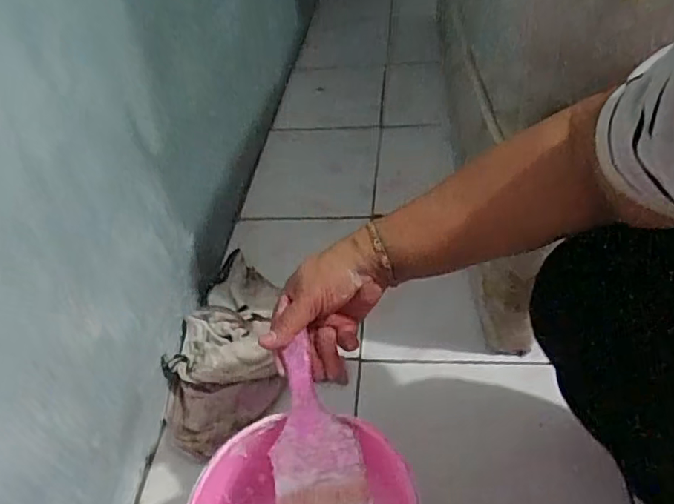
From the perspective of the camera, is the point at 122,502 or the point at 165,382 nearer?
the point at 122,502

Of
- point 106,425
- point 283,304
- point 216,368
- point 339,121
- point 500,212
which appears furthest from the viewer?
point 339,121

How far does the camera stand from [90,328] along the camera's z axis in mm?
568

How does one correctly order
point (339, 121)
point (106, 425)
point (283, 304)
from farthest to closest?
point (339, 121), point (106, 425), point (283, 304)

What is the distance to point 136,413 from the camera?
0.64 m

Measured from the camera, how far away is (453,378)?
70.0 cm

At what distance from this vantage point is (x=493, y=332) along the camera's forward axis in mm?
702

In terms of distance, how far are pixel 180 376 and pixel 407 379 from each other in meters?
0.28

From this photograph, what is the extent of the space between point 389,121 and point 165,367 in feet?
2.38

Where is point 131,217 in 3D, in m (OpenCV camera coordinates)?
(-0.238, -0.040, 0.650)

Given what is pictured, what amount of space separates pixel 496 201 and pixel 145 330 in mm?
443

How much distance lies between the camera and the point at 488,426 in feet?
2.19

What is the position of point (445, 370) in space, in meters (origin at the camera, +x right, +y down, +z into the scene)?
(0.137, 0.150, 0.711)

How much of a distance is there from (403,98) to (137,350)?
759mm

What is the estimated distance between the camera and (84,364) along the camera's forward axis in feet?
1.82

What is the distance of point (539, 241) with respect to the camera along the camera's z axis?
45.8 centimetres

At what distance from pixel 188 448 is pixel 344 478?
0.871 ft

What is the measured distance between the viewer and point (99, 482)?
22.12 inches

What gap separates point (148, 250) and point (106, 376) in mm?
166

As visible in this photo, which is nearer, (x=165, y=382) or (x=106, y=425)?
(x=106, y=425)

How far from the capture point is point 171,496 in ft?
2.05

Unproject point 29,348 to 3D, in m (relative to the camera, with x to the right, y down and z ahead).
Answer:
(-0.264, 0.083, 0.483)

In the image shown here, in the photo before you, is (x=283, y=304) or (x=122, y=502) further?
(x=122, y=502)
